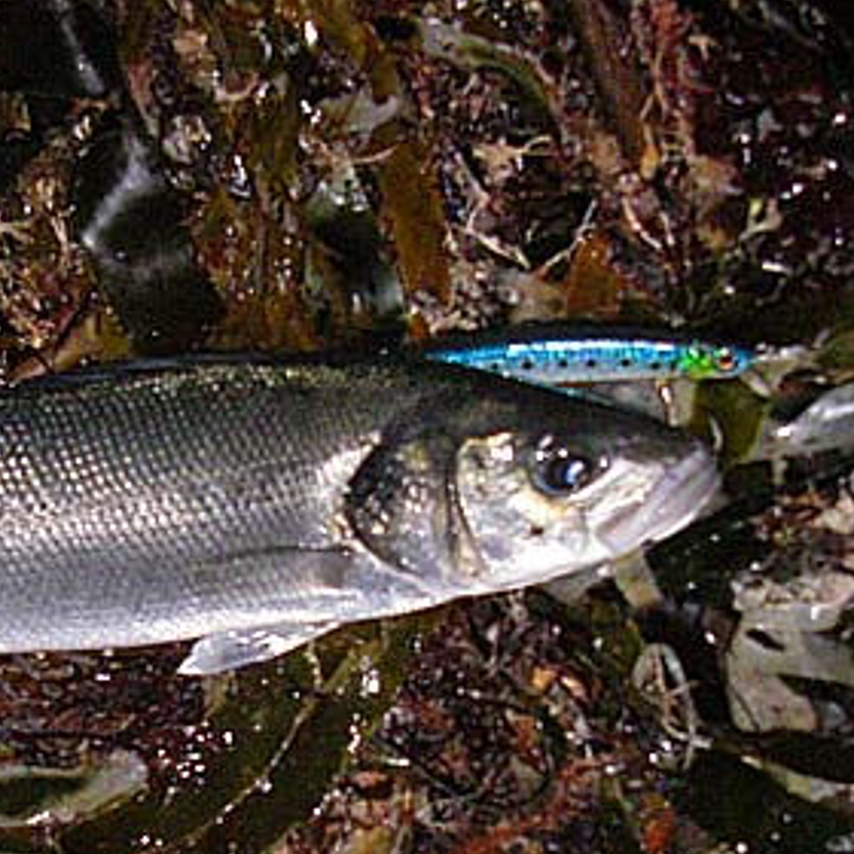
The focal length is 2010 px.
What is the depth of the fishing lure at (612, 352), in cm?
74.5
